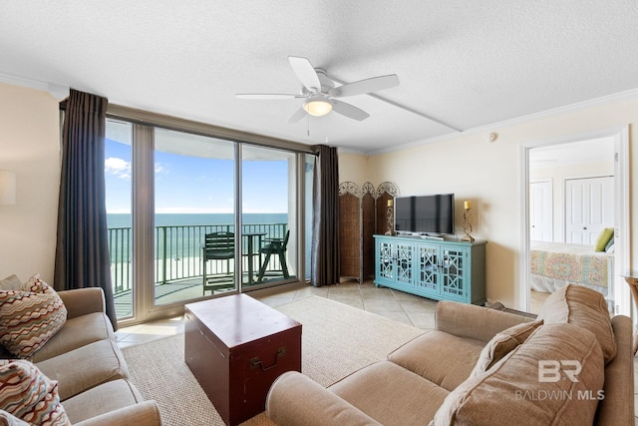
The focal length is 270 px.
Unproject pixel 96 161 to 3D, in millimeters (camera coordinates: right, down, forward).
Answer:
(-2135, -497, 2607)

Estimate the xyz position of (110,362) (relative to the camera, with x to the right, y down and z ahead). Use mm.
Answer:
(-1088, 779, 1417)

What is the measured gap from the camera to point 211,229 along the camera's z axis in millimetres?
4203

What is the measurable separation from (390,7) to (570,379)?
1.77 metres

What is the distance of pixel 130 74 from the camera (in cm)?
221

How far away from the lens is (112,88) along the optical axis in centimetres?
246

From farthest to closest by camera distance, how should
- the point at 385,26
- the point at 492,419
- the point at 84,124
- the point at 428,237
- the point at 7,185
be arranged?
the point at 428,237 > the point at 84,124 > the point at 7,185 > the point at 385,26 > the point at 492,419

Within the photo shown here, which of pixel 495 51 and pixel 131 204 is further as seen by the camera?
pixel 131 204

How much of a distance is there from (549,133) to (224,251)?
426 cm

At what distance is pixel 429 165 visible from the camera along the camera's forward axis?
423cm

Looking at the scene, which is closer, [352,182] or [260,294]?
[260,294]

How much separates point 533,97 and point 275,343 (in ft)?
10.6

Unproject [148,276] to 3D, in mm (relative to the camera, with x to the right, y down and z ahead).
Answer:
(-1933, 721, 3076)

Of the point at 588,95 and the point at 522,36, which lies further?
the point at 588,95

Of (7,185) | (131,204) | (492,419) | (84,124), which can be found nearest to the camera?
(492,419)

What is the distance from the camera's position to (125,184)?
301 centimetres

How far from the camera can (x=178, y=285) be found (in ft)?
13.5

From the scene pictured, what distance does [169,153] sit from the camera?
11.8 feet

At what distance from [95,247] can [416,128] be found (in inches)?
153

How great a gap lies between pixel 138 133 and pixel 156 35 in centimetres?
161

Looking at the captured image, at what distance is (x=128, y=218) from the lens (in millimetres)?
3037

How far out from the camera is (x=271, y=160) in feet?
14.5

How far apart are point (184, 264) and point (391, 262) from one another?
3398 millimetres
